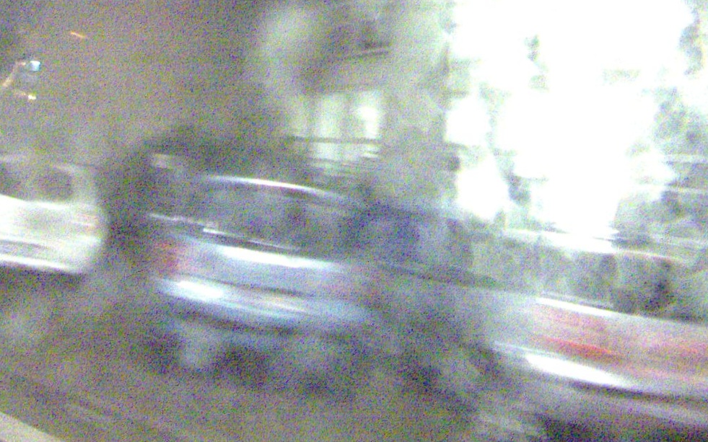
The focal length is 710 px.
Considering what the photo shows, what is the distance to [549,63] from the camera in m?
16.0

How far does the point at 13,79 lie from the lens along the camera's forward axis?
73.2 ft

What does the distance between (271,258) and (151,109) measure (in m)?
17.4

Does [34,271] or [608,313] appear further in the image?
[34,271]

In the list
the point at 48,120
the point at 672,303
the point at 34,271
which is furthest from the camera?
the point at 48,120

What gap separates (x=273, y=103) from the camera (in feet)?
78.0

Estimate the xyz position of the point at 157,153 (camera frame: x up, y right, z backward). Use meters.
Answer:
(1.31, -3.98, -14.12)

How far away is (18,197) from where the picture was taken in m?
7.85

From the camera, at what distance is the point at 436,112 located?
1855 centimetres

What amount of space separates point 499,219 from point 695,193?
14.5 feet

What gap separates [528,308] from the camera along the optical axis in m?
4.82

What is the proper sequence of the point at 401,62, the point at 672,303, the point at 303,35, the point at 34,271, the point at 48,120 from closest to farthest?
the point at 672,303 < the point at 34,271 < the point at 401,62 < the point at 48,120 < the point at 303,35

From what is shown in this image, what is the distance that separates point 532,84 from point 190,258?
12.7 meters

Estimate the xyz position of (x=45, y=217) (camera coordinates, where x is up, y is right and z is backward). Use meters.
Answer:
(0.04, -3.55, -7.97)

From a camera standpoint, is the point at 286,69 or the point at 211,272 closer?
the point at 211,272

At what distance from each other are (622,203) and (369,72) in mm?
7203

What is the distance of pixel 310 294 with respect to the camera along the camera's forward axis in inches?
207

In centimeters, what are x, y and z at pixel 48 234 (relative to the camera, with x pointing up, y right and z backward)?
(-15, -350, -795)

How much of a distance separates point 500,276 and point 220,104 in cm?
1834

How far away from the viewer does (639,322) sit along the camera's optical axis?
177 inches

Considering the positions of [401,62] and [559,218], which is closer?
[559,218]

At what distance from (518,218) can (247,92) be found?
13.9 meters

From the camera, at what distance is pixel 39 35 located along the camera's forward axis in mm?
19540
